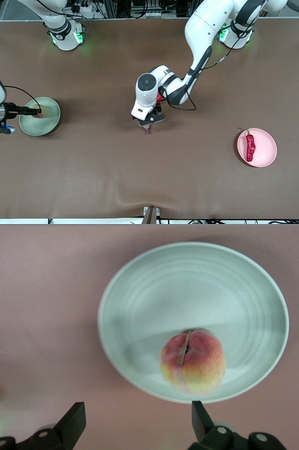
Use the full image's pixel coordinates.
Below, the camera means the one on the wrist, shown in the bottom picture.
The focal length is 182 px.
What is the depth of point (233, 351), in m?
0.234
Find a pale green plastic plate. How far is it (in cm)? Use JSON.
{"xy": [140, 306], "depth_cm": 23.0}
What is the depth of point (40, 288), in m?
0.260
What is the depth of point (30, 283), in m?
0.259
